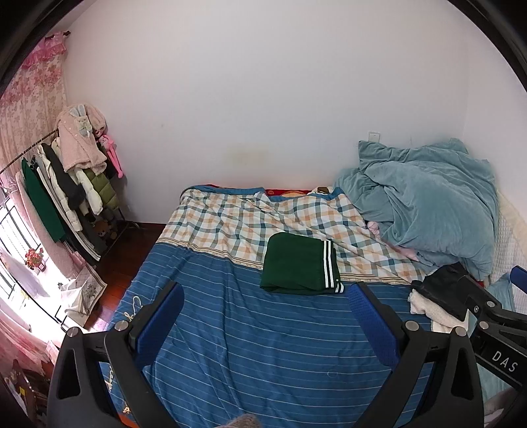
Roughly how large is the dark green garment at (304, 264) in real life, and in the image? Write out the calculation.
Actual size ≈ 26.1 cm
Edges: (264, 261), (337, 267)
Size in pixels = √((337 − 264)² + (267 − 261)²) = 73 px
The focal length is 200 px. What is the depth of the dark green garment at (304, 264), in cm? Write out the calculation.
Distance = focal length × actual size / size in pixels = 200 × 26.1 / 73 = 71.5 cm
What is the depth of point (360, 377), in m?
0.388
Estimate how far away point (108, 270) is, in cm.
115.6
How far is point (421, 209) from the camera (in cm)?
54.9
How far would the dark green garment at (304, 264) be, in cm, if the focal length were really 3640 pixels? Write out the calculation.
Distance = focal length × actual size / size in pixels = 3640 × 26.1 / 73 = 1301.4 cm
